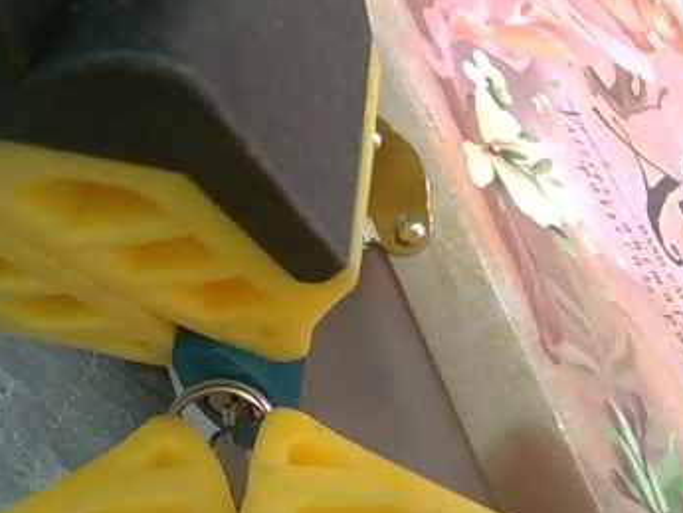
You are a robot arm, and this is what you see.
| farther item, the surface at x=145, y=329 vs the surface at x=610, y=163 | The surface at x=610, y=163. |
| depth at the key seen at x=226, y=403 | 9.3 centimetres. |
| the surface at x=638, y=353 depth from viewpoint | 13.4 centimetres. |
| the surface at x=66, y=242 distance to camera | 6.0 centimetres. |
